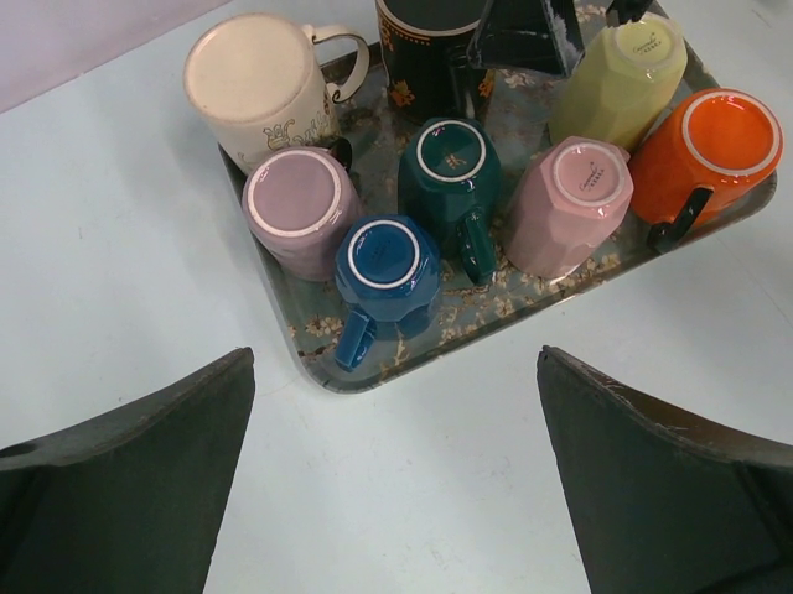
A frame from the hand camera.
1. Seen from the reverse side of a transparent slide of this photo, which side of the pink mug at pixel (571,198) is the blue mug at pixel (387,259) on: right or left? Answer in JSON.
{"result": "right"}
2. Reading the picture like a line of English text, which of the blue mug at pixel (387,259) or the pink mug at pixel (571,198) would you reach first? Answer in JSON.
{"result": "the blue mug"}
3. If someone wants the gripper to touch the cream ceramic mug at pixel (260,92), which way, left or right, should they move it in the camera's view? Answer in JSON.
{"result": "left"}
